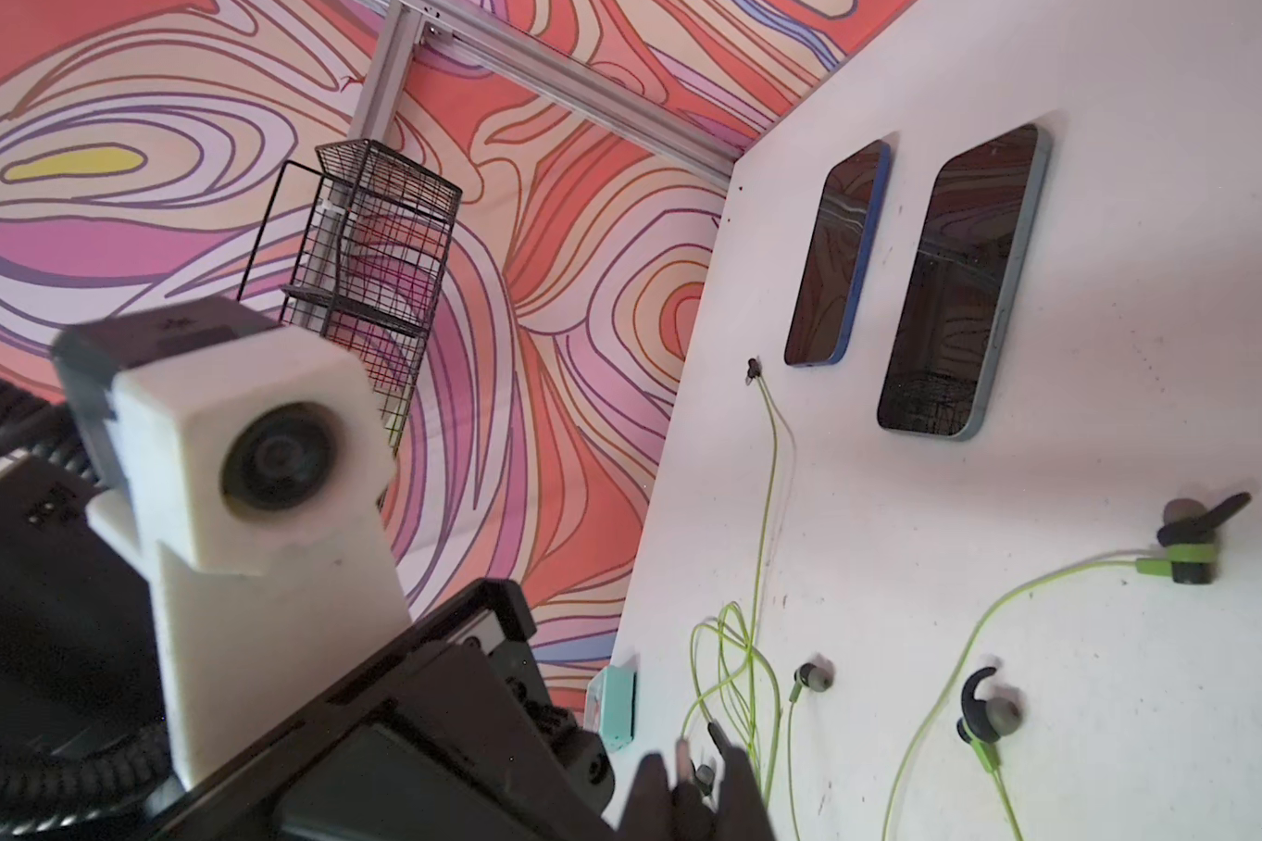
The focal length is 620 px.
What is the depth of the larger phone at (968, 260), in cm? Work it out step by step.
Actual size ≈ 15.2 cm
Opposite edges: (925, 433), (1001, 135)
Size in pixels = √((1001 - 925)² + (433 - 135)²) = 308 px
Depth = focal length × actual size / size in pixels = 620 × 15.2 / 308 = 30.6 cm
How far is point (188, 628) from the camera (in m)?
0.105
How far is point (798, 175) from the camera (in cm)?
56.7
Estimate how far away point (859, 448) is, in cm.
37.7
